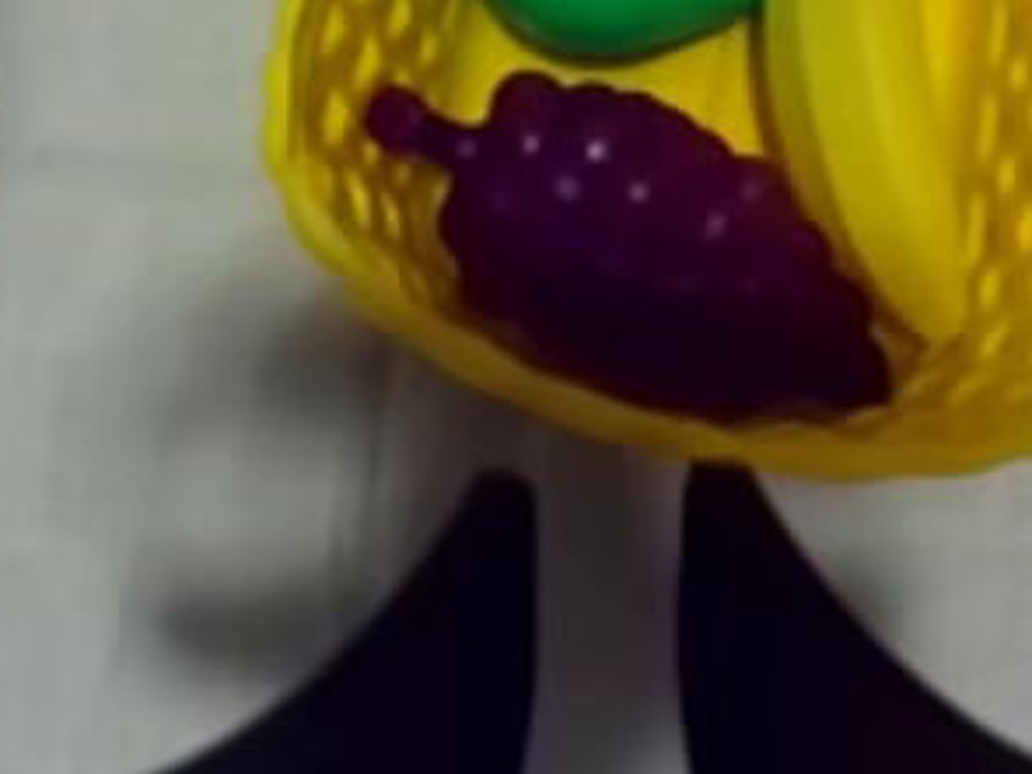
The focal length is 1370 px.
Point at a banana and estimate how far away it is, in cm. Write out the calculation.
Position in the image: (862, 134)
Opposite edges: (768, 74), (925, 67)
Size in the image = sqrt((925 - 768)^2 + (74 - 67)^2) = 157 px
True size: about 3.6 cm
Depth = focal length * true size / size in the image = 1370 * 3.6 / 157 = 31.4 cm
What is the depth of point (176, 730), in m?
0.29
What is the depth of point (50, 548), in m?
0.30
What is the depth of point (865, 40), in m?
0.30
